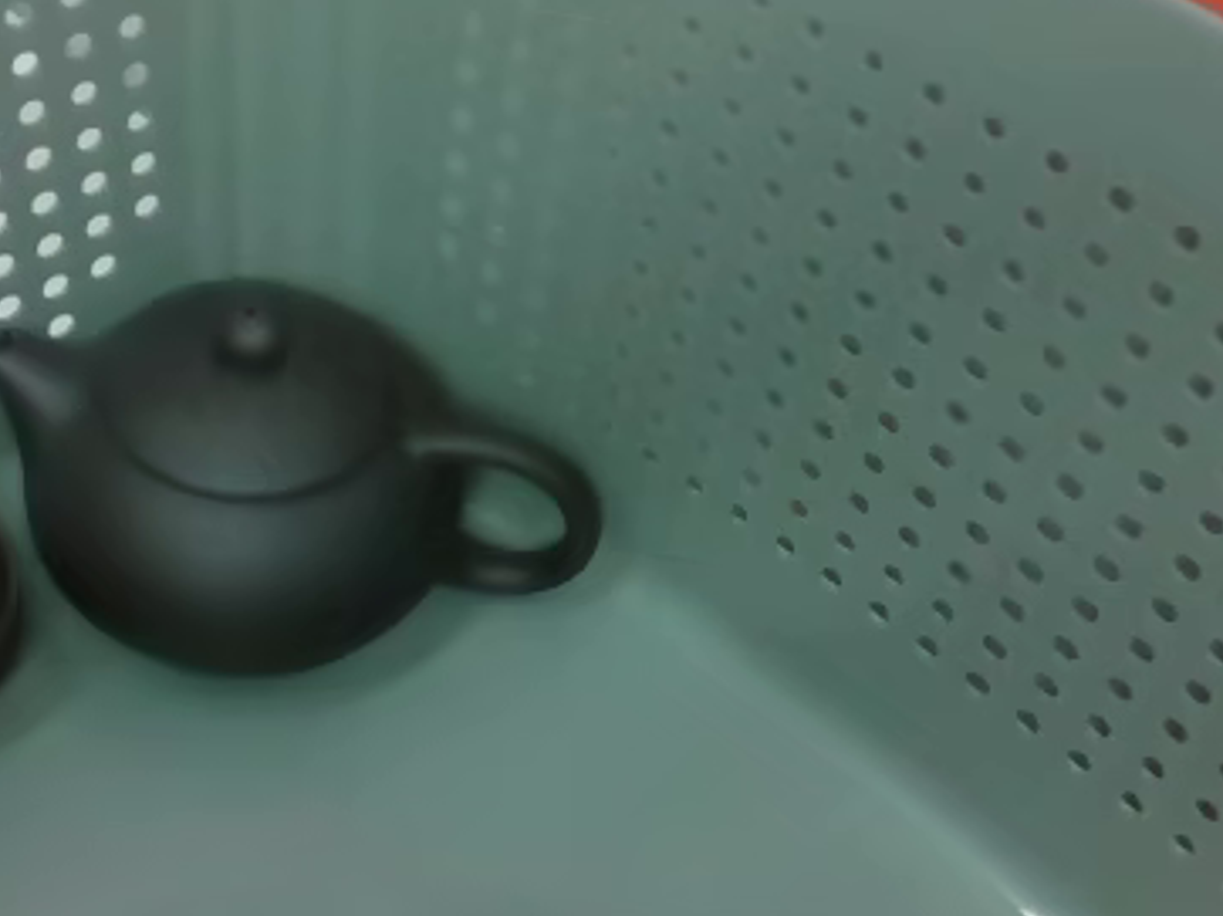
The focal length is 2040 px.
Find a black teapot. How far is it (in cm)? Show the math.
Location: (248, 464)
Opposite edges: (31, 529), (474, 424)
Span in pixels = √((474 − 31)² + (529 − 424)²) = 455 px
Actual span ≈ 8.3 cm
Depth = focal length × actual span / span in pixels = 2040 × 8.3 / 455 = 37.2 cm
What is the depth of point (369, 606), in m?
0.36
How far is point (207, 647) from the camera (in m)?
0.36
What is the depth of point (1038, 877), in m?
0.35
